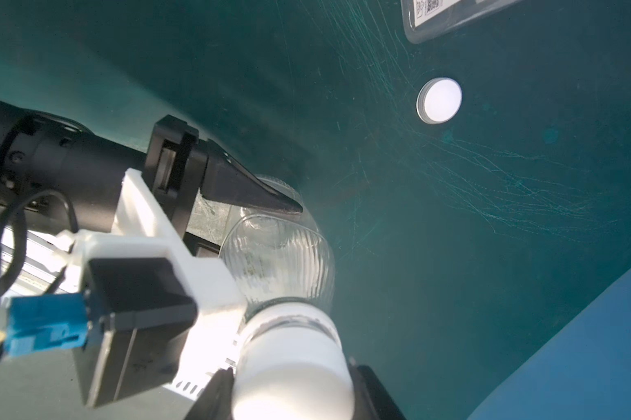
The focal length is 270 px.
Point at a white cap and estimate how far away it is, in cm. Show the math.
Location: (293, 396)
Opposite edges: (235, 380), (351, 380)
Size in the image = 351 - 235 = 116 px
Real size ~ 3.5 cm
Distance from the camera = focal length * real size / size in the image = 270 * 3.5 / 116 = 8.1 cm
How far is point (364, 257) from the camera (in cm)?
34.0
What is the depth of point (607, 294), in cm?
37.8
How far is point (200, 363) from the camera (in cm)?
9.6
